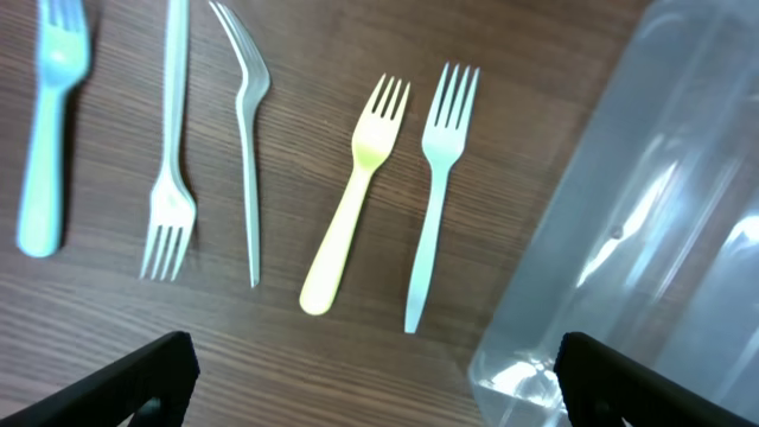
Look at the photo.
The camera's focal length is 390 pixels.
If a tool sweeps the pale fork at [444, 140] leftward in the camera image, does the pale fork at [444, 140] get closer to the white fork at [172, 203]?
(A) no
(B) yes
(B)

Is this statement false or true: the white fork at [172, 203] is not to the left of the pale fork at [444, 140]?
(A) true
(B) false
(B)

